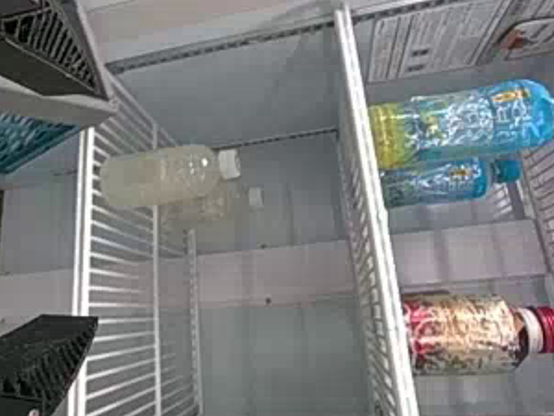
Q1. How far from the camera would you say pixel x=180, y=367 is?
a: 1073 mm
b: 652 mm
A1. b

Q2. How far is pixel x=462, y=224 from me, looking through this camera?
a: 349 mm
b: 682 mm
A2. b

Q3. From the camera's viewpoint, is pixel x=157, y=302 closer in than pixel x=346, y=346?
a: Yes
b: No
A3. a

